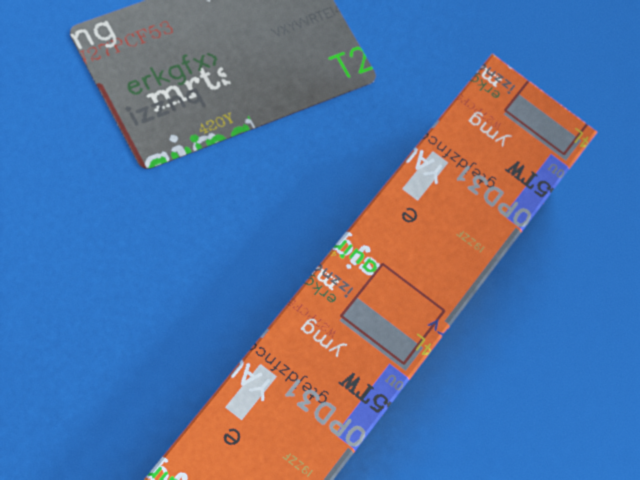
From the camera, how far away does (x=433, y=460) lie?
0.60 m

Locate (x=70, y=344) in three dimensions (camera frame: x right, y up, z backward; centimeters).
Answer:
(-7.3, -3.1, -58.6)

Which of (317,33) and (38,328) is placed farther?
(317,33)

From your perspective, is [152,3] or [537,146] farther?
[152,3]

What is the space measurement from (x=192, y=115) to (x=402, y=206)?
0.08 metres

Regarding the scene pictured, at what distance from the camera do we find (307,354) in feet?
1.81

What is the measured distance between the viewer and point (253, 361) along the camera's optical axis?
549 mm

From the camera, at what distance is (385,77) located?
25.45 inches

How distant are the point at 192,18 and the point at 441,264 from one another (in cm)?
12.7

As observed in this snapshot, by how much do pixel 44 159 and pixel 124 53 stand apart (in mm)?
46

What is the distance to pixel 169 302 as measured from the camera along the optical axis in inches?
23.54

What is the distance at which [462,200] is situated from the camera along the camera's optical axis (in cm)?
58.4

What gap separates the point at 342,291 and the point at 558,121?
0.300ft

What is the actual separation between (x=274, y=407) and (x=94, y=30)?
0.498ft

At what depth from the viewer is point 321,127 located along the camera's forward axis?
634 millimetres

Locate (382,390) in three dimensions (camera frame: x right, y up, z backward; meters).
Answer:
(0.017, -0.042, -0.554)

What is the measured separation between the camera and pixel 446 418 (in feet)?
1.98

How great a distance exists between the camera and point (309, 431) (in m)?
0.54

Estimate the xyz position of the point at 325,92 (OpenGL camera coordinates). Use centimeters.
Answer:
(0.2, 4.7, -63.8)

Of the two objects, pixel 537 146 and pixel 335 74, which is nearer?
pixel 537 146
